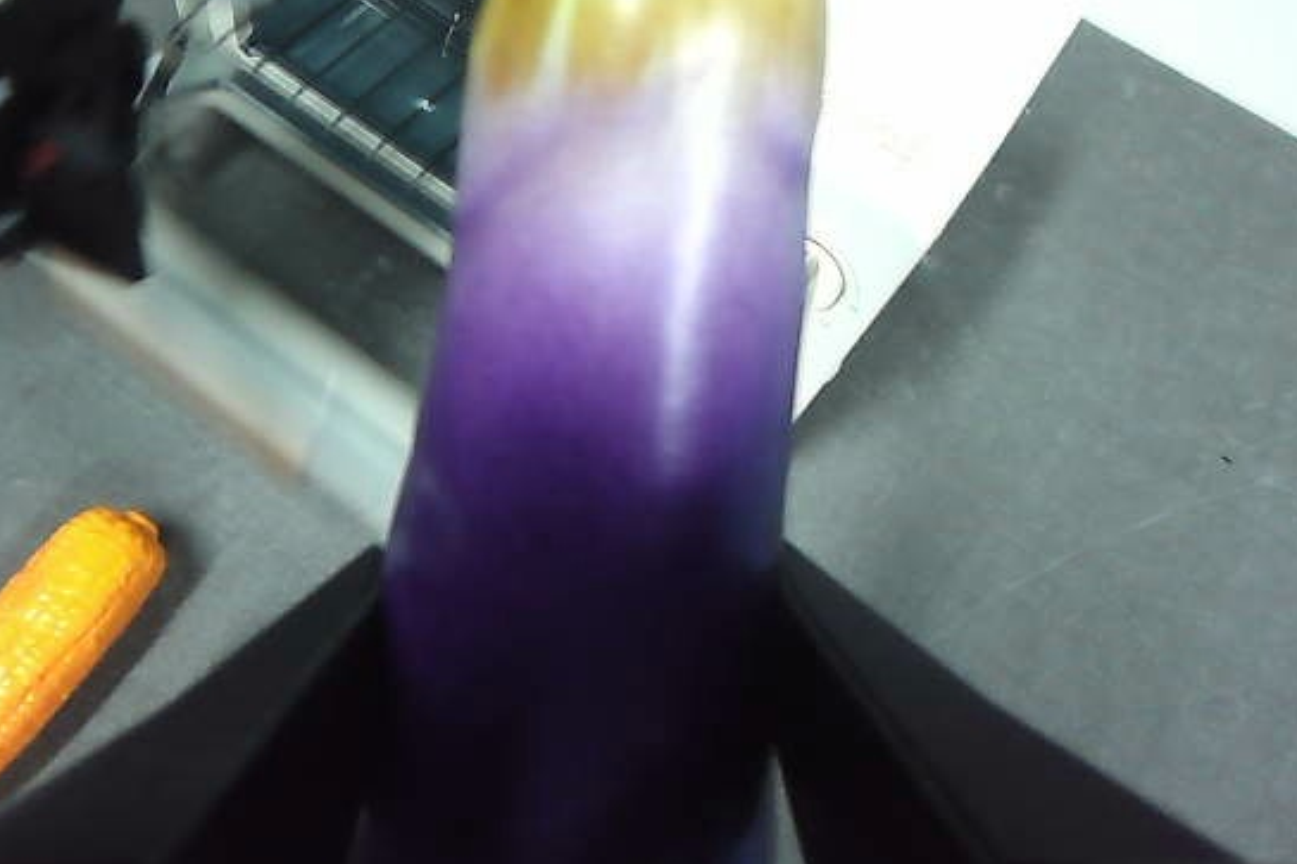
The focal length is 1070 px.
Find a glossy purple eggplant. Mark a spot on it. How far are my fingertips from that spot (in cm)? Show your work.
Where the fingertips would meet: at (577, 578), depth: about 12.3 cm
Glossy purple eggplant: at (624, 443), depth: about 9.0 cm
Forward = object depth - fingertip depth = 9.0 - 12.3 = -3.3 cm
Right of the fingertips: about 0.4 cm
Down from the fingertips: about -1.9 cm
Straight-line distance = sqrt(forward^2 + right^2 + down^2) = sqrt((-3.3)^2 + 0.4^2 + (-1.9)^2) = 3.8 cm
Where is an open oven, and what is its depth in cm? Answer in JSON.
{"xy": [358, 24], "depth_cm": 58.1}
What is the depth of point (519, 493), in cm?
9.1
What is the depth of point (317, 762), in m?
0.09
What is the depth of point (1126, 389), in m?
0.59
